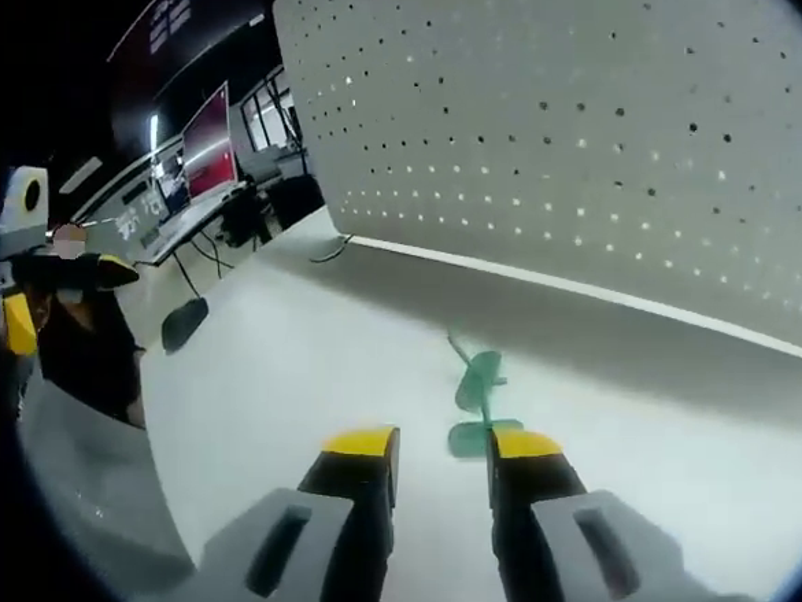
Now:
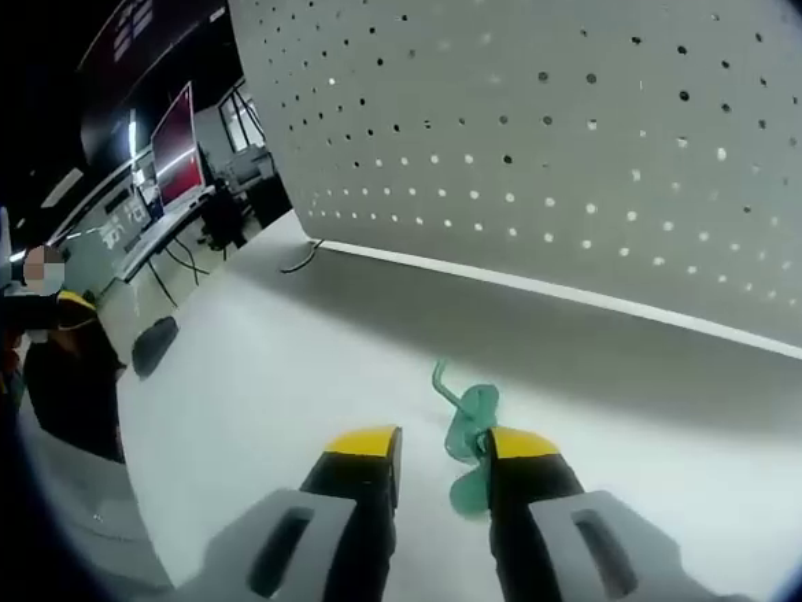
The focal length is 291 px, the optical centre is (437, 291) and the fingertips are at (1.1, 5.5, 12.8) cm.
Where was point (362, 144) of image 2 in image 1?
[393, 152]
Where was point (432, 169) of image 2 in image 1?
[454, 176]
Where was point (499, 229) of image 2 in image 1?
[509, 229]
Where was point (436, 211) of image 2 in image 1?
[456, 212]
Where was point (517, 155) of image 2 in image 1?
[524, 167]
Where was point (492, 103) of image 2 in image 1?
[506, 121]
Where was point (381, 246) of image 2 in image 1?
[407, 242]
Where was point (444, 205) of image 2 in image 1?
[463, 207]
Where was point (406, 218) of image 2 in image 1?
[430, 218]
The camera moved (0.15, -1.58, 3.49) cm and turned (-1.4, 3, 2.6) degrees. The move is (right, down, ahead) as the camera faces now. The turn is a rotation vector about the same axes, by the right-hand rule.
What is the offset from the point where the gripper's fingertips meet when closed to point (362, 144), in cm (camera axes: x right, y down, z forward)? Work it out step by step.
In image 1: (393, 152)
Lens distortion: too large to triangulate
Estimated depth ≈ 20.0 cm
Right of the camera ≈ -5.8 cm
Down from the camera ≈ -11.4 cm
From the fingertips = (right, down, depth) - fingertips = (-5.8, -11.4, 20.0) - (1.1, 5.5, 12.8) = (-6.9, -16.9, 7.2) cm
Between the fingers? no
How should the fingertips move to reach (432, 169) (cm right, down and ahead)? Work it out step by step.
In image 1: (454, 176)
Lens distortion: small
With the camera's turn undone = (454, 176) rotated by (1.4, -3, -2.6) degrees = (433, 168)
Parallax in x = 433 - 432 = 1 px, too small to triangulate
Estimated depth ≈ 18.8 cm
Right of the camera ≈ -0.4 cm
Down from the camera ≈ -8.4 cm
From the fingertips = (right, down, depth) - fingertips = (-0.4, -8.4, 18.8) - (1.1, 5.5, 12.8) = (-1.5, -13.9, 6.0) cm
Between the fingers? no
